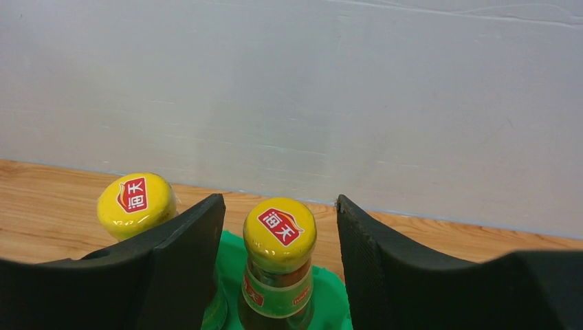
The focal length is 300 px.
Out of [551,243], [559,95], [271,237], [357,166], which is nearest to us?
[271,237]

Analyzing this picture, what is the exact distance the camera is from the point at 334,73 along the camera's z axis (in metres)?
0.24

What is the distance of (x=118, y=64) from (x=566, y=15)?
13.32 inches

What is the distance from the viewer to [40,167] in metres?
0.38

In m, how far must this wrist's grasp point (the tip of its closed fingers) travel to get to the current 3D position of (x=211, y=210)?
0.04

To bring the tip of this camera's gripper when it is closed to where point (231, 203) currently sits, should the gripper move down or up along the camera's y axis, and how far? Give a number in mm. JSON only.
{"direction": "down", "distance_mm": 31}

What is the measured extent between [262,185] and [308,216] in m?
0.23

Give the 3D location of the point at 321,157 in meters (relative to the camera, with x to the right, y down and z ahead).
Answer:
(0.035, -0.006, 0.313)

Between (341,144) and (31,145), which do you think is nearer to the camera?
(341,144)

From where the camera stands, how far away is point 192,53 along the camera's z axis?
0.24 metres

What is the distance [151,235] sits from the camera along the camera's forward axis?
0.09m

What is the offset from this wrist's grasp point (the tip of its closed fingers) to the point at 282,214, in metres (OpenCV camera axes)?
(0.003, 0.003, -0.017)

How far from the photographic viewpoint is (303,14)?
0.689ft

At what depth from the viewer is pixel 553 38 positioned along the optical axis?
0.20m

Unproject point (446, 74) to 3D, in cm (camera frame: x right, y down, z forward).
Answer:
(12.3, -6.9, 22.9)

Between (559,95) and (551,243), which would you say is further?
(551,243)

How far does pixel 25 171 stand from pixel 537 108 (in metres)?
0.56

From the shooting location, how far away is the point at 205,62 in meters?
0.25

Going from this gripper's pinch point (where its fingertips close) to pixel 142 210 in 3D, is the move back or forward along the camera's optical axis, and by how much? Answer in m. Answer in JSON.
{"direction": "back", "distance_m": 0.019}

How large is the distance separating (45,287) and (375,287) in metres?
0.06

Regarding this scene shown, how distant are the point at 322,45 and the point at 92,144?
289 millimetres

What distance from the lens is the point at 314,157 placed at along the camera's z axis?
1.034ft

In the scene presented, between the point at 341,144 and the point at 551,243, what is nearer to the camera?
the point at 341,144

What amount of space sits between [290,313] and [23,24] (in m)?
0.31

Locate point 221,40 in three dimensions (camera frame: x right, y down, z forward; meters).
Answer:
(-0.053, -0.097, 0.233)

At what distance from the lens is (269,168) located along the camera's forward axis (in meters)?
0.34

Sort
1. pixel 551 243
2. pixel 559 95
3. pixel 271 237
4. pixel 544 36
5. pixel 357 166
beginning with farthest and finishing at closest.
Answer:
pixel 551 243 → pixel 357 166 → pixel 559 95 → pixel 544 36 → pixel 271 237
